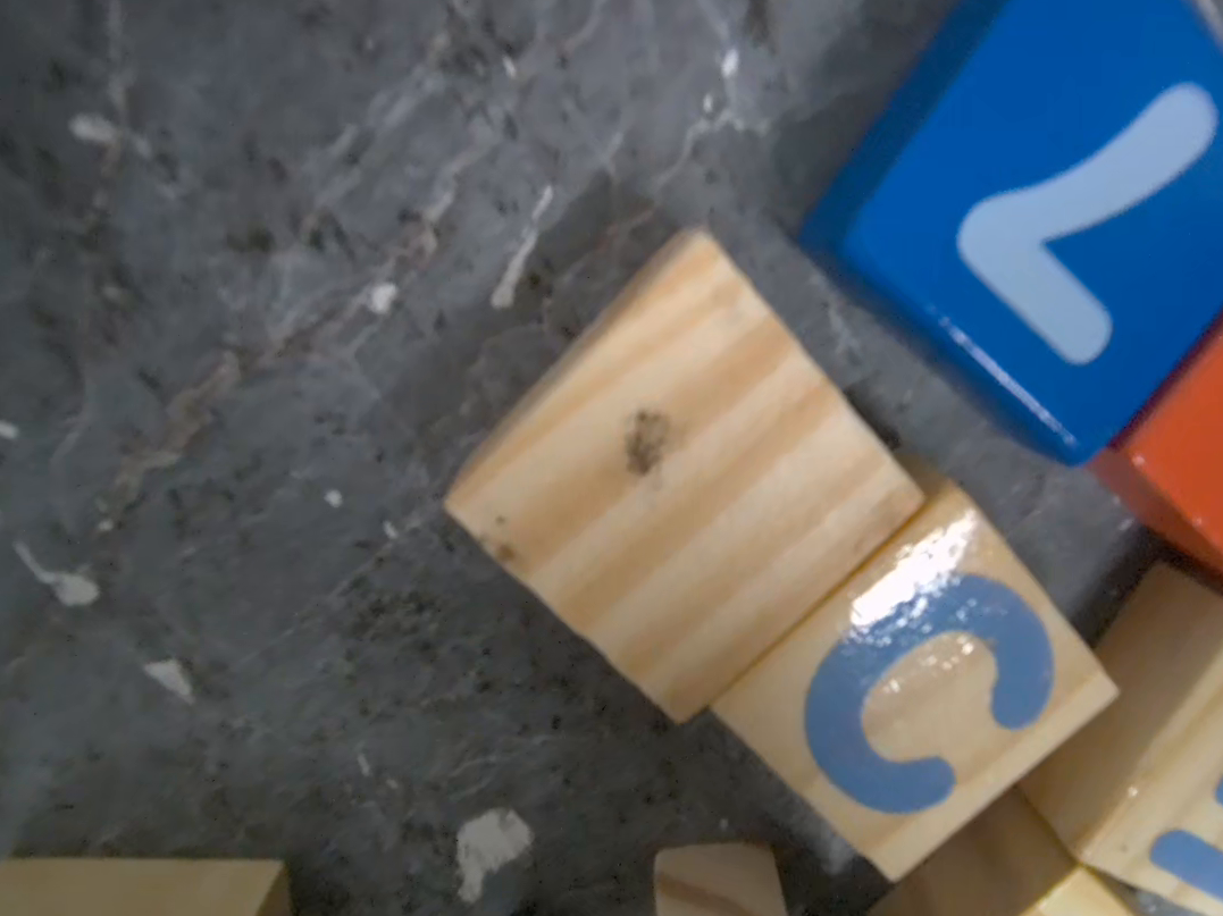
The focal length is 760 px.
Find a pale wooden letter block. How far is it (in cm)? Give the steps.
Position in the image: (929, 682)
Edges: (807, 802), (1030, 575)
Apparent size = √((1030 - 807)² + (802 - 575)²) = 318 px
Physical size ≈ 3.0 cm
Depth = focal length · physical size / apparent size = 760 · 3.0 / 318 = 7.2 cm
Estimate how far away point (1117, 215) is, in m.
0.06
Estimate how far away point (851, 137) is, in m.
0.07
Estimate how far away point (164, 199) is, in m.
0.07
